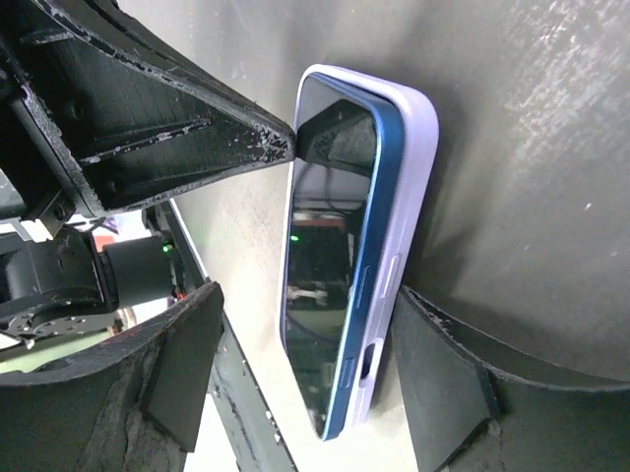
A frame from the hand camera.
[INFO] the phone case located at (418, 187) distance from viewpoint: 4.3 in
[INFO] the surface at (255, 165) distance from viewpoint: 6.2 in
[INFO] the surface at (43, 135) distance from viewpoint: 4.8 in
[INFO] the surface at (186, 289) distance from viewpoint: 14.5 in
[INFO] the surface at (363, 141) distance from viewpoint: 4.3 in
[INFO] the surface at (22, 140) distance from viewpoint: 4.9 in
